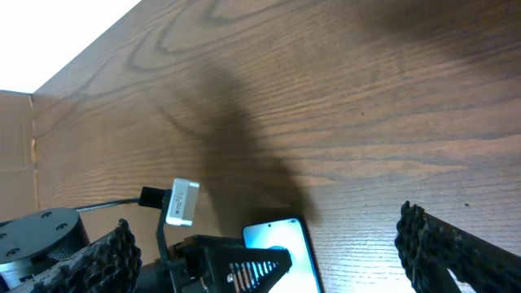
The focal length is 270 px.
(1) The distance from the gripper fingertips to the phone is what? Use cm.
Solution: 21.1
